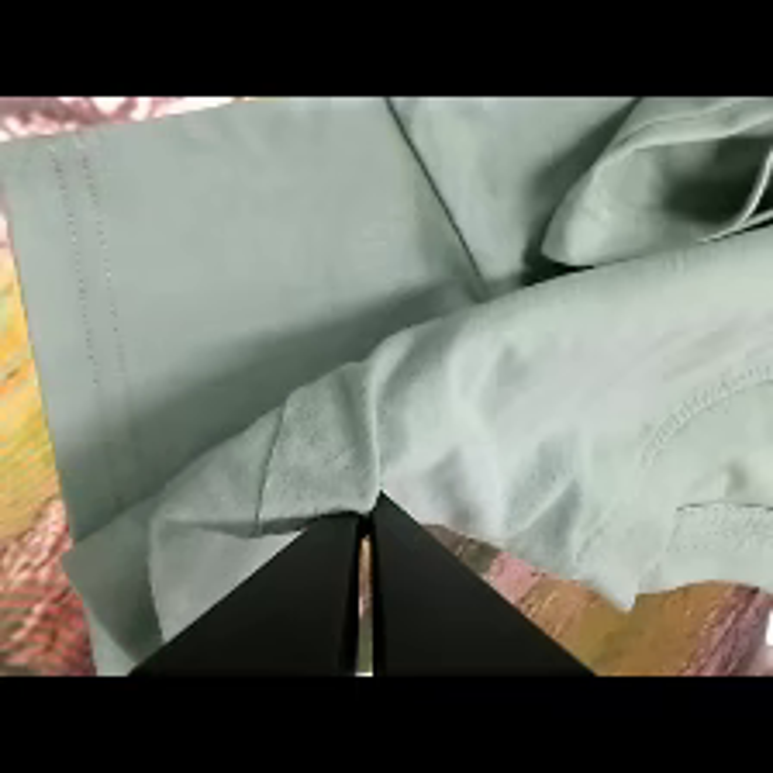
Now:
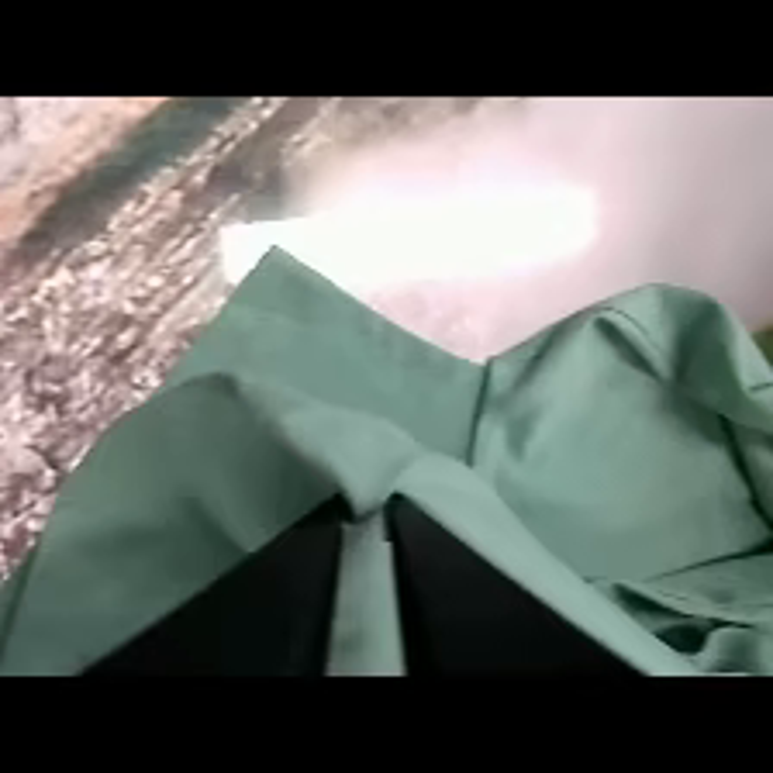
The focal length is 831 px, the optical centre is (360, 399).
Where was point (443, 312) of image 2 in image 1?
out of view
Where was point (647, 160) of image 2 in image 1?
out of view
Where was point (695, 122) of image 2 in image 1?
out of view
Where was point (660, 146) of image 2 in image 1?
out of view
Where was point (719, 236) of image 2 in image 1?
out of view
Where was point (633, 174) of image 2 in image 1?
out of view
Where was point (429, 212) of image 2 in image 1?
out of view
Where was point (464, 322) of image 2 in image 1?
out of view
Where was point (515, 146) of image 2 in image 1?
out of view
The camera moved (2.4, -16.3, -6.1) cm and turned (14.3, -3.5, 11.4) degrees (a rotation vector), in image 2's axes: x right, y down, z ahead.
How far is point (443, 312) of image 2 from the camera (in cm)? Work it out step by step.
In image 1: out of view, so can't triangulate
Estimated depth ≈ 28.5 cm
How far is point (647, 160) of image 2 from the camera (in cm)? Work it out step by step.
In image 1: out of view, so can't triangulate
Estimated depth ≈ 29.9 cm
